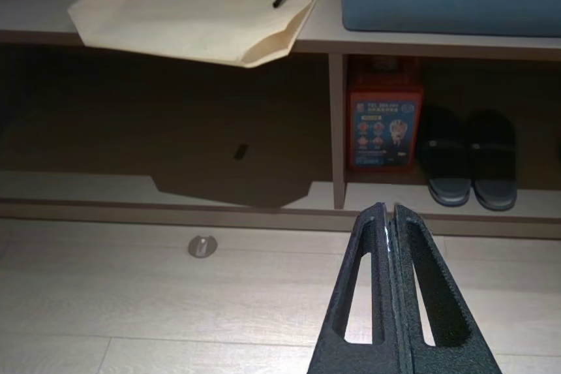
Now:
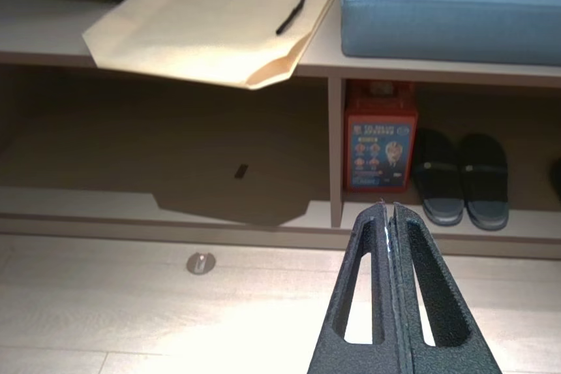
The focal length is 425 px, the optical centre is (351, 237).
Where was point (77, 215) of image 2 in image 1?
[76, 199]
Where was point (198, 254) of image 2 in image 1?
[199, 237]
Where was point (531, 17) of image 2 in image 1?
out of view
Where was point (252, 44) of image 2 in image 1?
[247, 19]
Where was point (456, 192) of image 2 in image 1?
[463, 171]
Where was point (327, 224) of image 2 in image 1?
[330, 206]
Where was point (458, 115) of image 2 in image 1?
[464, 90]
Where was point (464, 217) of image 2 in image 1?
[471, 197]
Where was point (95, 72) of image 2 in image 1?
[84, 50]
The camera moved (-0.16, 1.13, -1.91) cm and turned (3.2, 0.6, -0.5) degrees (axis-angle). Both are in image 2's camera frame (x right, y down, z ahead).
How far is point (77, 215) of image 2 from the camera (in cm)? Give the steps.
In image 1: (76, 199)
Lens distortion: small
With the camera's turn undone = (76, 199) rotated by (-3.2, -0.6, 0.5) degrees = (71, 220)
Shift in x = 71 - 77 = -6 px, too small to triangulate
Depth by eye ≈ 87.2 cm
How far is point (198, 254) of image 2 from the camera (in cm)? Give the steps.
In image 1: (199, 237)
Lens distortion: small
With the camera's turn undone = (199, 237) rotated by (-3.2, -0.6, 0.5) degrees = (194, 259)
Shift in y = 259 - 254 = 5 px, too small to triangulate
Depth by eye ≈ 90.3 cm
